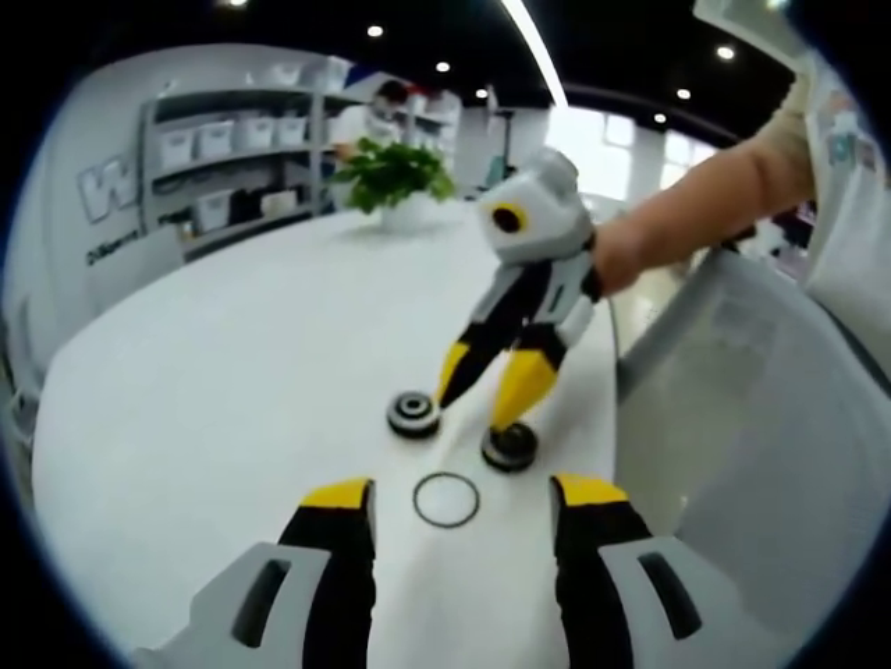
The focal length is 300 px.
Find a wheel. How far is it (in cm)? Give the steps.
Location: (412, 414)
Edge pixels: (387, 416), (439, 416)
Apparent size = 439 - 387 = 52 px
Real size ~ 4.0 cm
Depth = focal length * real size / apparent size = 300 * 4.0 / 52 = 23.1 cm
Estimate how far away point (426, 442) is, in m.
0.222
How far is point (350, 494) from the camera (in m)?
0.090
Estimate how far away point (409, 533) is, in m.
0.157
